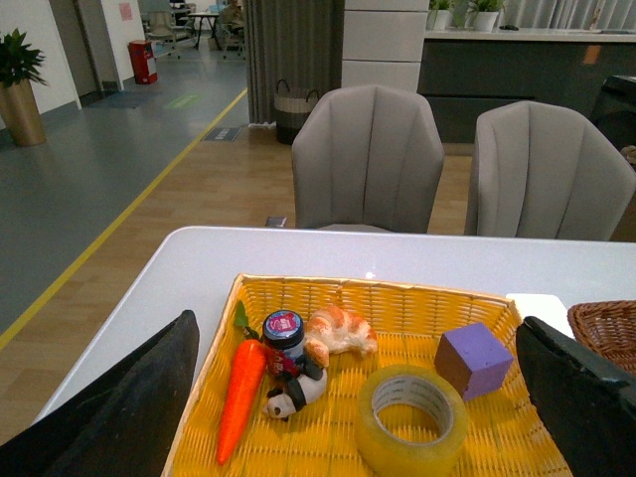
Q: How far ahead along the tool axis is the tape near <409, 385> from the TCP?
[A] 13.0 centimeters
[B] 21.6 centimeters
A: B
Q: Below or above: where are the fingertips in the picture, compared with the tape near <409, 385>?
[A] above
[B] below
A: A
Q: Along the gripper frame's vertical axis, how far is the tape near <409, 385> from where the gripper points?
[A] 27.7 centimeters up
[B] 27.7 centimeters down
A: B
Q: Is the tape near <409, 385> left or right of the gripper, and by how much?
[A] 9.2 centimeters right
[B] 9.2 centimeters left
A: A
